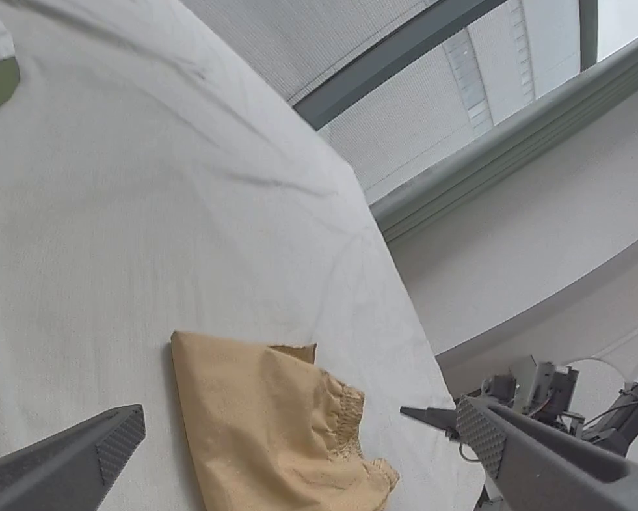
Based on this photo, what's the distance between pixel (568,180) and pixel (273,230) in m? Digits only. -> 2.018
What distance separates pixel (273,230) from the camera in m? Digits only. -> 0.561
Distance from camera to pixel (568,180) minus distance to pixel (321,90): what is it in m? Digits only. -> 0.356
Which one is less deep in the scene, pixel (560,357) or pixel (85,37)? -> pixel (85,37)
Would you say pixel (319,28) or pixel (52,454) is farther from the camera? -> pixel (319,28)
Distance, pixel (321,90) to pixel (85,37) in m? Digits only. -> 1.186
